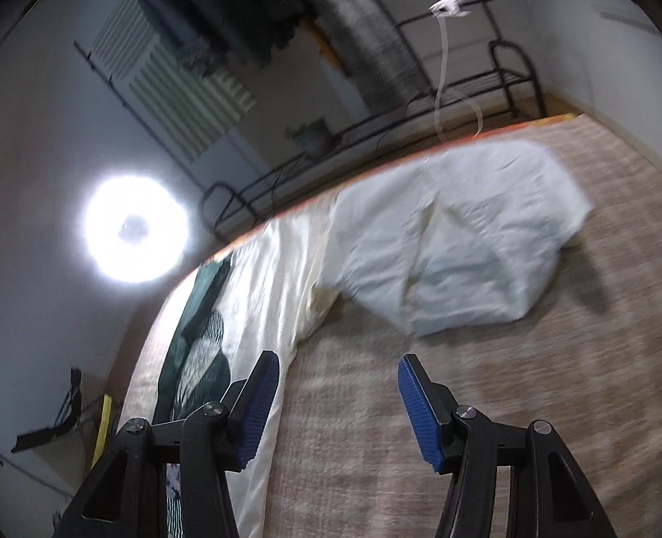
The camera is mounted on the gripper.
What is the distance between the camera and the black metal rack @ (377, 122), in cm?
95.7 centimetres
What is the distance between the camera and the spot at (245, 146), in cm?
138.9 centimetres
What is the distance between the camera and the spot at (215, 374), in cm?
35.7 centimetres
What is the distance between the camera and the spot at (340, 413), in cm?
22.4 centimetres
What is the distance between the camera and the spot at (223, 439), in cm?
6.6 centimetres
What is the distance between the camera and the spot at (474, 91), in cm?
83.5 centimetres
